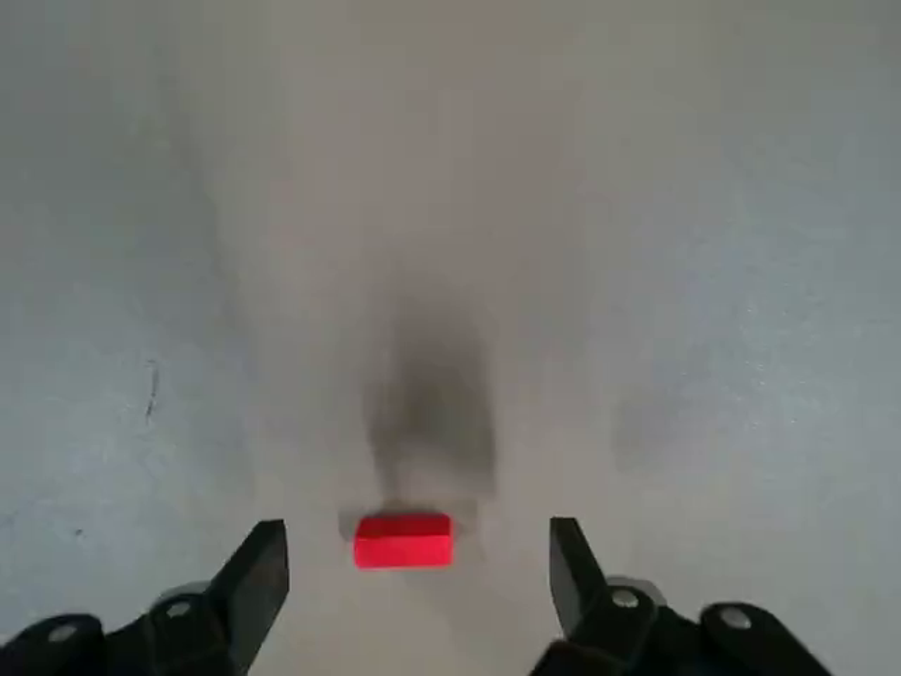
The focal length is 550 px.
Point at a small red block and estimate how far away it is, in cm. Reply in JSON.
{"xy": [389, 541], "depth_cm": 17.4}
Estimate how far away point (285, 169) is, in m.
0.16
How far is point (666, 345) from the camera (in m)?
0.17
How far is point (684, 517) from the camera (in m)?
0.18
